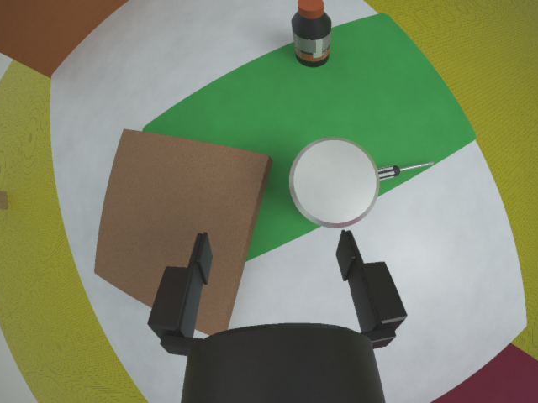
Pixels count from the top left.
distance from camera to the box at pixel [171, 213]: 29.1 cm.
the bottle left-right relation to gripper: Right.
the screwdriver lateral side relative to the gripper: Right.
the can distance from fingertips: 7.0 cm.
the box L-R distance from jaws: Left 12.7 cm.
point [153, 180] L-R distance from jaws: Left 15.7 cm.
L/R of point [446, 280] w.r.t. gripper: Right.
